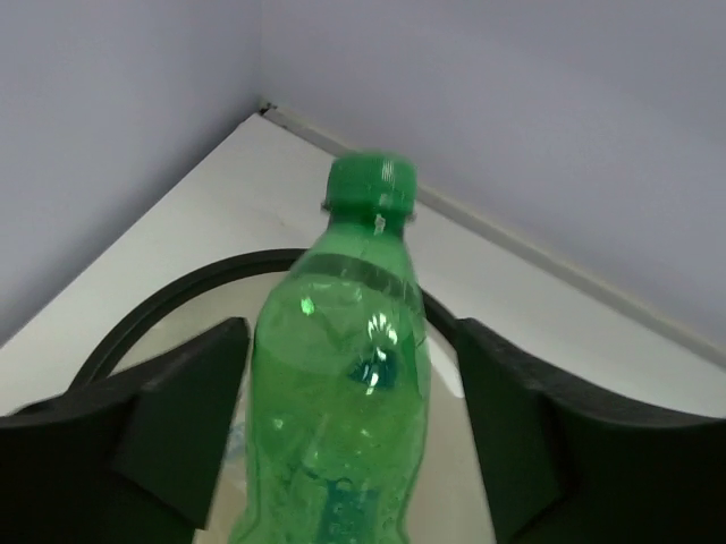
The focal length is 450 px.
**Question:** What distance separates the green bottle at x=338, y=408 from the camera? Round it.
**Answer:** 0.13 meters.

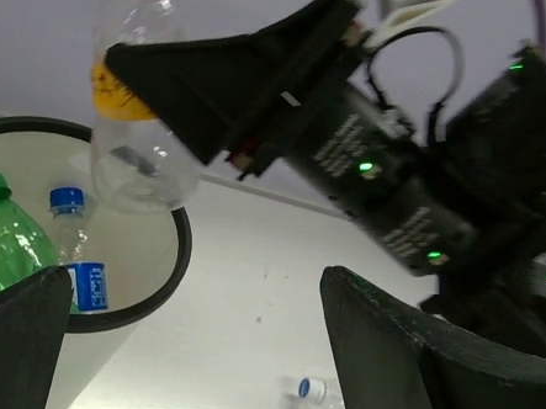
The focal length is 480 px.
**Question:** What distance separates the green bottle at x=8, y=247 from the camera? Round it.
**Answer:** 0.36 meters.

